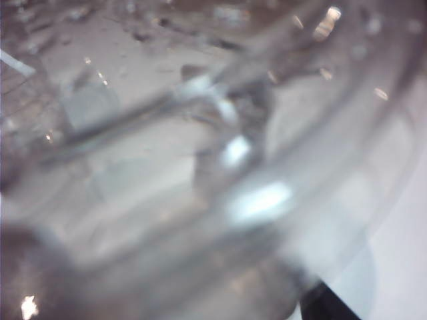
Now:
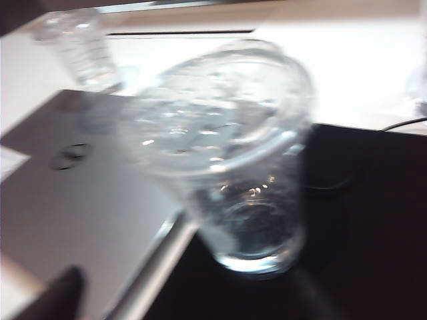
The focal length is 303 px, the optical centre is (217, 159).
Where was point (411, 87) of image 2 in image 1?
out of view
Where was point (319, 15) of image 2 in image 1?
out of view
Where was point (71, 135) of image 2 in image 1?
out of view
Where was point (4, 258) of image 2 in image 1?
out of view
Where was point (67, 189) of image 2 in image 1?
out of view
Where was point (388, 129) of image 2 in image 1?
out of view
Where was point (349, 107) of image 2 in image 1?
out of view
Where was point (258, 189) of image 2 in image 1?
out of view
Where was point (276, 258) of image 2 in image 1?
out of view
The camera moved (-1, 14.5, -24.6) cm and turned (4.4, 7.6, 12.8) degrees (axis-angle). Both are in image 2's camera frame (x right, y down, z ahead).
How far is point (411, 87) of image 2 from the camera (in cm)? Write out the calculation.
In image 1: out of view, so can't triangulate
Estimated depth ~ 30.0 cm
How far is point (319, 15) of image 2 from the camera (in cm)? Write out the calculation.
In image 1: out of view, so can't triangulate
Estimated depth ~ 47.2 cm
